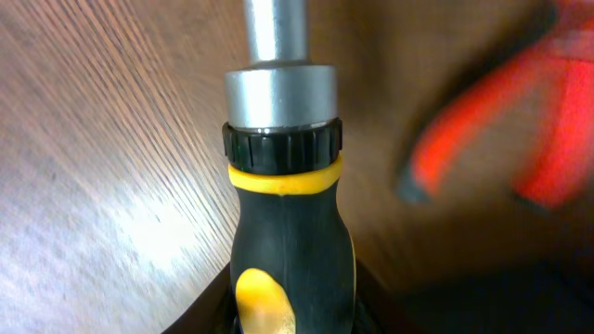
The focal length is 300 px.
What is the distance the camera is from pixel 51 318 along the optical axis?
0.151 metres

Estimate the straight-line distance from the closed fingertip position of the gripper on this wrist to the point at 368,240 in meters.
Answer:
0.064

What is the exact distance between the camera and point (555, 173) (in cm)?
13.4

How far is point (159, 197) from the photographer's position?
119mm

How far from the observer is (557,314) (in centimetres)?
16.1

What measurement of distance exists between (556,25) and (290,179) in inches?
4.32

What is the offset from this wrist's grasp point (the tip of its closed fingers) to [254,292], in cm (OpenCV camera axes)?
(-0.9, -0.6, -2.8)

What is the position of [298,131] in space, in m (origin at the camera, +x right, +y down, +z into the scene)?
(0.000, -0.007, 0.060)

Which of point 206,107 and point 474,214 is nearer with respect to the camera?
point 206,107

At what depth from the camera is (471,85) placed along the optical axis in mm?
109

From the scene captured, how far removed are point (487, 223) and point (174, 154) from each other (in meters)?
0.152

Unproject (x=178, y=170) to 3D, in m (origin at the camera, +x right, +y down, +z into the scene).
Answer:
(-0.045, 0.001, 0.114)

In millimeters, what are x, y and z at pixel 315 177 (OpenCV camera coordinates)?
(3, 2, 63)

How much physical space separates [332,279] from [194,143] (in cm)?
7.0

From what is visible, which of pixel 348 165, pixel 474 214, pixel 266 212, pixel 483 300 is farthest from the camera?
pixel 483 300

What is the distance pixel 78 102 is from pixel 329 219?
89 millimetres

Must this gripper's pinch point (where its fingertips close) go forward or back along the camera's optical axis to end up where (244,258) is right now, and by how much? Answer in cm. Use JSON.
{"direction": "back", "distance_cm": 2.8}

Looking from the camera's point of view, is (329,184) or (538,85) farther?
(538,85)

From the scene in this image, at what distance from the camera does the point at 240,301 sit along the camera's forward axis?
0.069 metres

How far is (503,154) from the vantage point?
0.129 metres

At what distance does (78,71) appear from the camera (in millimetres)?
91

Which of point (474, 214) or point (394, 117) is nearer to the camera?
point (394, 117)

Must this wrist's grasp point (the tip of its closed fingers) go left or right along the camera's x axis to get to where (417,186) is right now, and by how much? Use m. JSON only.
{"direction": "right", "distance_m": 0.054}

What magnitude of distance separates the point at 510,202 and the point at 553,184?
19mm

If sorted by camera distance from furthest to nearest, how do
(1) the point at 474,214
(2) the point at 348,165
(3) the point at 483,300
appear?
(3) the point at 483,300, (1) the point at 474,214, (2) the point at 348,165

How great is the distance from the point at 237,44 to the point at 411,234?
11.9cm

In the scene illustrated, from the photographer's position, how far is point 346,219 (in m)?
0.139
